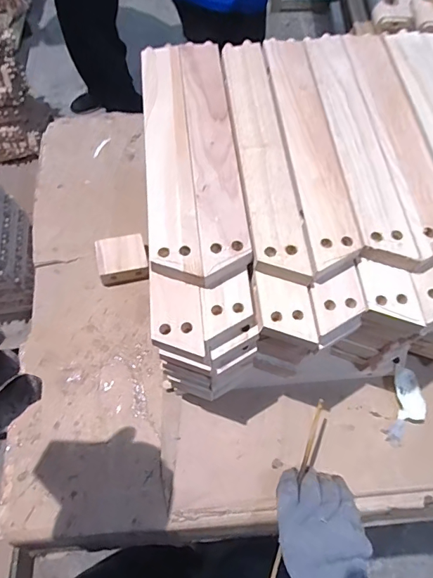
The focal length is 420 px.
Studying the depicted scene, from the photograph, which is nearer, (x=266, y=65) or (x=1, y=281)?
(x=266, y=65)

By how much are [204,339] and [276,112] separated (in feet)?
0.793

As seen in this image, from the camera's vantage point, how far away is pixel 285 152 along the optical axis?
394 millimetres

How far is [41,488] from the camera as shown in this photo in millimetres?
450

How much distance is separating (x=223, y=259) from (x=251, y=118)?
162 millimetres

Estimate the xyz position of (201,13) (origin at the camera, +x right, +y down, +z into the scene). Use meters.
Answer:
(-0.031, -0.568, 0.858)

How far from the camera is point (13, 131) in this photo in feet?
4.570

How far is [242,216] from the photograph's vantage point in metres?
0.367

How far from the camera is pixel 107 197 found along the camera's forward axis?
619 millimetres

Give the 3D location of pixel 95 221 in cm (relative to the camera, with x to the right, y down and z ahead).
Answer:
(-17.5, -9.8, 60.2)

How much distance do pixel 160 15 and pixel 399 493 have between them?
2266mm

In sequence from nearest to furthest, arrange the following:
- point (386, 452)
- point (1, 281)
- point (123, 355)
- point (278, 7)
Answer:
point (386, 452), point (123, 355), point (1, 281), point (278, 7)

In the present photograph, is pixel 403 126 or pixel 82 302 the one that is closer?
pixel 403 126

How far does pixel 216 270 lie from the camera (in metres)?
0.345

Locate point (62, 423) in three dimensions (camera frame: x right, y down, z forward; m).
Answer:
(-0.178, 0.156, 0.481)

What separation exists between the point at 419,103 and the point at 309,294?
24.0cm

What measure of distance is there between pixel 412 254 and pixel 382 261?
24mm

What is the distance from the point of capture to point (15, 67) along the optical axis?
4.160 feet

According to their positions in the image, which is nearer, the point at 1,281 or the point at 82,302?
the point at 82,302

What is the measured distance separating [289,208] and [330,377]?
0.734 feet

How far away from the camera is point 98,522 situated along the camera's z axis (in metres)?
0.433

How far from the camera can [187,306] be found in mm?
352

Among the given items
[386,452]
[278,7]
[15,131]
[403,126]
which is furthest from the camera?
[278,7]
